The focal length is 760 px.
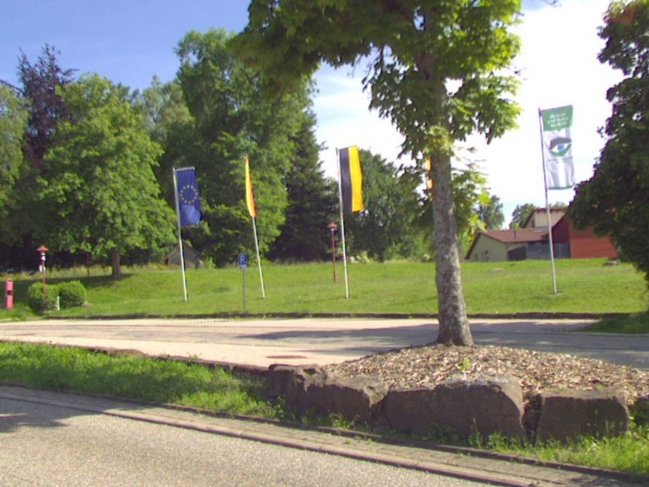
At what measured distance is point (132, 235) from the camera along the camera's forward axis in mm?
48502

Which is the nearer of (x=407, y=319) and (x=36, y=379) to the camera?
(x=36, y=379)

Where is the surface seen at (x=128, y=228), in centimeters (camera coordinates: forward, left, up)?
(4933, 1293, 96)

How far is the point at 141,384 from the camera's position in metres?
9.29

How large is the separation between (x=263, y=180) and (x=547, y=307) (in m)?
44.6

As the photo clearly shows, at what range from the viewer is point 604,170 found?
21.4m

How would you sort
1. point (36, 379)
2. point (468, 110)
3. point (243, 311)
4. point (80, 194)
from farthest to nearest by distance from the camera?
point (80, 194) > point (243, 311) > point (36, 379) > point (468, 110)

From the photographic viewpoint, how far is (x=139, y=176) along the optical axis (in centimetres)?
5331

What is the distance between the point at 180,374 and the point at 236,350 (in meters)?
7.38

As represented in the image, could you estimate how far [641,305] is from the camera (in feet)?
83.5

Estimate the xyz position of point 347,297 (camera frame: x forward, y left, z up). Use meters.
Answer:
(35.67, -1.09, -2.49)

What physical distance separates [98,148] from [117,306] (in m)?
10.9

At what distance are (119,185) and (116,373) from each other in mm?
41709

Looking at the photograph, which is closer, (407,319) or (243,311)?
(407,319)

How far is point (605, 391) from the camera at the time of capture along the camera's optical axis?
6.25 metres

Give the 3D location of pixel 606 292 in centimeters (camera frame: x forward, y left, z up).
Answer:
(2799, -1029, -176)

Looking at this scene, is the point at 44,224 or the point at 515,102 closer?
the point at 515,102

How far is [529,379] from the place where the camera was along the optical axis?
702 centimetres

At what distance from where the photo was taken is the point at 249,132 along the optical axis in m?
69.1

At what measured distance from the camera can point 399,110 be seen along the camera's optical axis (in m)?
8.86

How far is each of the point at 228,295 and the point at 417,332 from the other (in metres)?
20.8

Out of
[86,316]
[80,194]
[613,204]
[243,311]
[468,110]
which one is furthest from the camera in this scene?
[80,194]

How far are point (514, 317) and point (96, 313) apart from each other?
78.7ft
